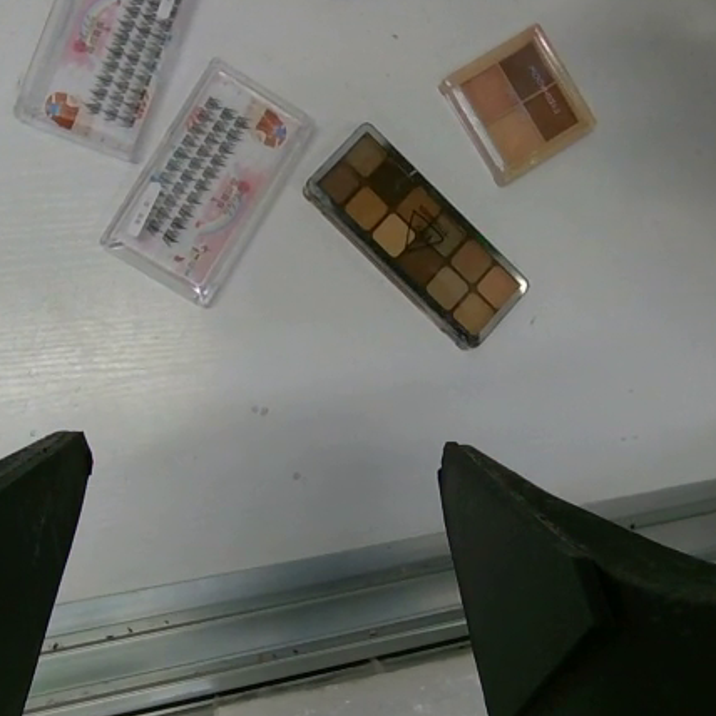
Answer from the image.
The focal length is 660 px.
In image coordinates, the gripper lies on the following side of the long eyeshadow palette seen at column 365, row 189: left.
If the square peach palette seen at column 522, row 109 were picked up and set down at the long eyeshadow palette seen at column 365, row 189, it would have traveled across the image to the left.
